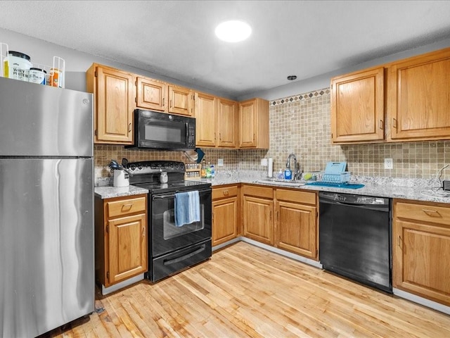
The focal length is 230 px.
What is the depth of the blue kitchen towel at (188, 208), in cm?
243.9
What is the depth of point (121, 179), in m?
2.434
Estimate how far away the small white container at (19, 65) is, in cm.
155.7
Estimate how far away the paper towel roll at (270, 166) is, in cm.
354.7
